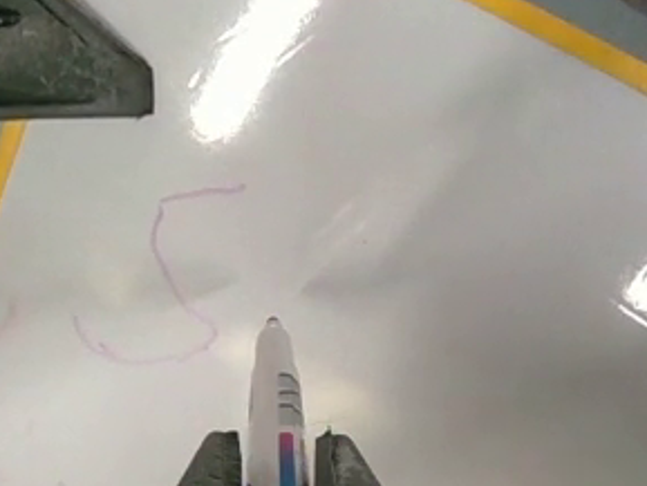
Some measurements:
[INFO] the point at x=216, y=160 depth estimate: 24.4 cm
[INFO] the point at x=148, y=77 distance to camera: 23.8 cm
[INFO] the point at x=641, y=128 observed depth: 23.0 cm
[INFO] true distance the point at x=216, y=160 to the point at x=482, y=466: 10.8 cm
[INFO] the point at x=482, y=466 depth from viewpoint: 25.8 cm
